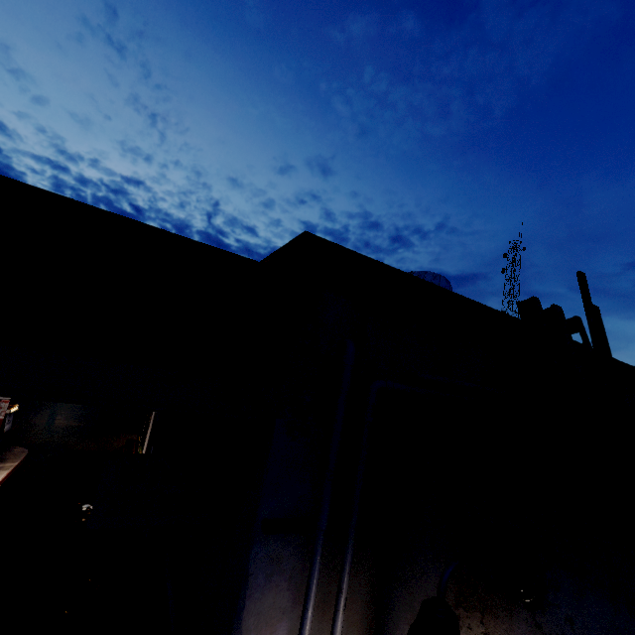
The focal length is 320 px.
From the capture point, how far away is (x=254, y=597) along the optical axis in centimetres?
159

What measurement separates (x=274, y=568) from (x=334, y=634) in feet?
1.56

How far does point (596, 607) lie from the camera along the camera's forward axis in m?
1.13

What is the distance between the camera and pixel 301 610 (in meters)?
1.70

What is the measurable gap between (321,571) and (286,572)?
224mm

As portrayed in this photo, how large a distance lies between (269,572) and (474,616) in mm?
988

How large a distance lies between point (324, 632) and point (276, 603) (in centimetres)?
39

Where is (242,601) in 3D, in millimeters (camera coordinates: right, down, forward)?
(-368, 1396, 1560)

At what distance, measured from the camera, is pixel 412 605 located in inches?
68.6

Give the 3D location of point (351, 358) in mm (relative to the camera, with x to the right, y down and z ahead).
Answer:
(194, 233, 1796)

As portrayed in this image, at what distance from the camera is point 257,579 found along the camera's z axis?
160 centimetres

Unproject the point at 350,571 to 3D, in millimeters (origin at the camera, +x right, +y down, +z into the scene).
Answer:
(180, 1371, 1717)

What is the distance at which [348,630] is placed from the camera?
1829 mm

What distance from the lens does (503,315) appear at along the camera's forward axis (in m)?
2.60

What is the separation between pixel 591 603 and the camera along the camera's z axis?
1143mm

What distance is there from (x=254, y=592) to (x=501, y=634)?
1.13m

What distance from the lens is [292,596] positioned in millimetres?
1682
